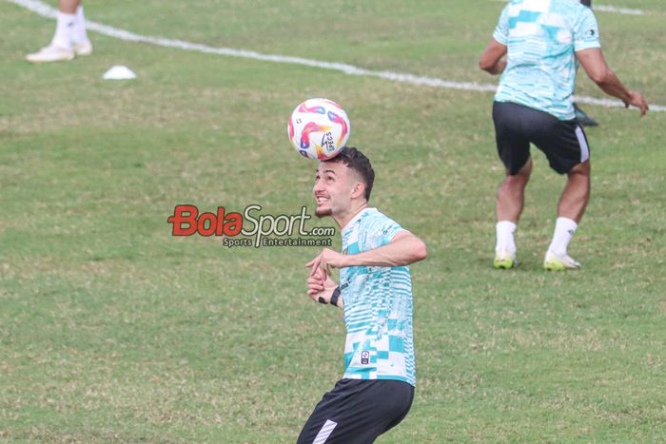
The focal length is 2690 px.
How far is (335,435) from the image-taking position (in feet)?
37.8

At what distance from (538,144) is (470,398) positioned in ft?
18.3

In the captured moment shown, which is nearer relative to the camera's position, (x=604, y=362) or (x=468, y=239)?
(x=604, y=362)

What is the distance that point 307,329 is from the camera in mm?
19078

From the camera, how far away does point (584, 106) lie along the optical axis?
1272 inches

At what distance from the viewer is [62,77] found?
3709 centimetres

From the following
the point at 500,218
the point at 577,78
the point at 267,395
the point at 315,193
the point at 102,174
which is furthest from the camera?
the point at 577,78

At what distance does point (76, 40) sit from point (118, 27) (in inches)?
203

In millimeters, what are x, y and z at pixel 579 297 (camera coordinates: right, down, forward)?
(1868, 569, 20344)

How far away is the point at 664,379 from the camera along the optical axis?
1662cm

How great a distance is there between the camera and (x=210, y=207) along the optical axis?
26.0m

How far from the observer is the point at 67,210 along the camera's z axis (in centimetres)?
2603

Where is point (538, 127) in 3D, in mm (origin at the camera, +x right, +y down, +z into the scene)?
(1607, -738, 21078)

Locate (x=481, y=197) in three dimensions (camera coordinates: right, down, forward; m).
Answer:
(1.46, -0.24, 26.31)

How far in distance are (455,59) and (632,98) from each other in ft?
54.2

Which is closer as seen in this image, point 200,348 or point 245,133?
point 200,348

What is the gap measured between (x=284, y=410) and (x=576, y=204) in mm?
6414

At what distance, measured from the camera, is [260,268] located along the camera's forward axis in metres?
22.4

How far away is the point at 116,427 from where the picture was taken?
606 inches

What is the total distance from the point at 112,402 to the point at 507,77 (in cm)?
630

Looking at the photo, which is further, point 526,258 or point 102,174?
point 102,174

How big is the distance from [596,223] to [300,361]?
7.23 m

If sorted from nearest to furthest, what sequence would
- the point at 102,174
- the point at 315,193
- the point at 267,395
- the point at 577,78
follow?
1. the point at 315,193
2. the point at 267,395
3. the point at 102,174
4. the point at 577,78
